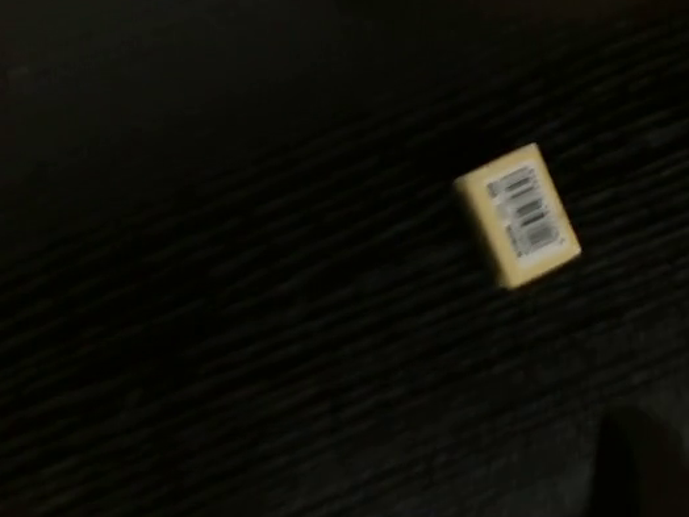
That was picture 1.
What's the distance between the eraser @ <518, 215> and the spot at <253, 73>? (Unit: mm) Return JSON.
{"estimate_mm": 76}
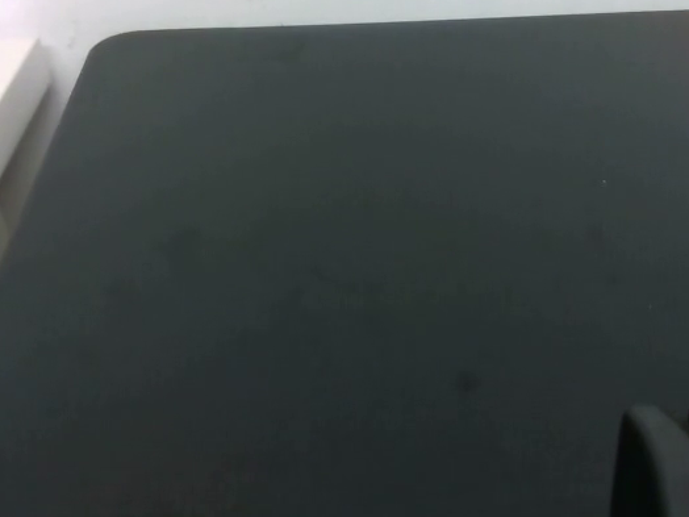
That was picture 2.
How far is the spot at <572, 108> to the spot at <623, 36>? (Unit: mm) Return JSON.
{"estimate_mm": 98}
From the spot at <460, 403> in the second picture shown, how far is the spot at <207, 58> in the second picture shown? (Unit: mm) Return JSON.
{"estimate_mm": 289}
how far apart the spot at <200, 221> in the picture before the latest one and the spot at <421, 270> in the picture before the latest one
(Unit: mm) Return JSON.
{"estimate_mm": 57}
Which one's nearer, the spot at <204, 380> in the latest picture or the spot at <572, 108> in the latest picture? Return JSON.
{"estimate": "spot at <204, 380> in the latest picture"}
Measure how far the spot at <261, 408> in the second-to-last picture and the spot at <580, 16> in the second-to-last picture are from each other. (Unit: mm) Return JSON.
{"estimate_mm": 132}
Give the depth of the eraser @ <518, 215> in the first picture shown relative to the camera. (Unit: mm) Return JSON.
{"estimate_mm": 204}
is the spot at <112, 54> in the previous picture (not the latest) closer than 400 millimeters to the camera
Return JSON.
{"estimate": true}
